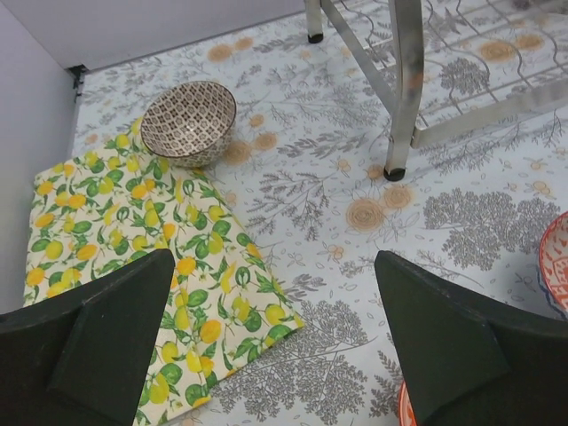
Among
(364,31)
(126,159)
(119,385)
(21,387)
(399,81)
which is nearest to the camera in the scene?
(21,387)

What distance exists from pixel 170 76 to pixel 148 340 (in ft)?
1.665

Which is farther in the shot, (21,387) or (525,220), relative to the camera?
(525,220)

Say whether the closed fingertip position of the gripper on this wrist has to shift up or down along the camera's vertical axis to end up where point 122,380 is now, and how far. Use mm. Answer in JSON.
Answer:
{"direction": "down", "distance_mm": 31}

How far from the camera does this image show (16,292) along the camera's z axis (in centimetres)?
41.1

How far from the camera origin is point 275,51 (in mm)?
521

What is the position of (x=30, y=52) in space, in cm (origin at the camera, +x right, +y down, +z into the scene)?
(-37.9, -25.1, 52.8)

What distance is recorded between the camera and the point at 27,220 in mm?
455

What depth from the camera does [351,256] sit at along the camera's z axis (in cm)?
35.9

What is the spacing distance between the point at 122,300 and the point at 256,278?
0.251 m

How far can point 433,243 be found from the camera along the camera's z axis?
348 mm

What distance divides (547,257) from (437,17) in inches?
14.57

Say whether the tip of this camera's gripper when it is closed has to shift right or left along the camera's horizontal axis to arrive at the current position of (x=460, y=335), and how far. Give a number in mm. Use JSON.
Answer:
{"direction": "right", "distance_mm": 45}

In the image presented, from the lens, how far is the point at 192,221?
410mm

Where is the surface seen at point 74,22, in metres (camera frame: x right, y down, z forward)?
(-0.317, -0.303, 0.539)

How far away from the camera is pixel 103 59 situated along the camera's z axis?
596 mm

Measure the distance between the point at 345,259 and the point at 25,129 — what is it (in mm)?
474

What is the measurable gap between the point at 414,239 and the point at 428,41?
296 millimetres

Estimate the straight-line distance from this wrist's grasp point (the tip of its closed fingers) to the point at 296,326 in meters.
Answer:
0.195

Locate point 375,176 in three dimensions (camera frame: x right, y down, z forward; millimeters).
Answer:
(112, -45, 395)

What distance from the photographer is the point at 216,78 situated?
519mm

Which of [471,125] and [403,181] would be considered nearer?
[471,125]

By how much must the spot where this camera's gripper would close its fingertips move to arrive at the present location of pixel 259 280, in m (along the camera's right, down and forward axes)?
(-0.016, 0.046, 0.198)

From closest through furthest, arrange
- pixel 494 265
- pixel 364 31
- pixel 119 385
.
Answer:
pixel 119 385 < pixel 494 265 < pixel 364 31

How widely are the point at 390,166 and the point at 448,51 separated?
0.216 metres

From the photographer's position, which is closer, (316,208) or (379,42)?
(316,208)

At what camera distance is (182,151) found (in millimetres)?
447
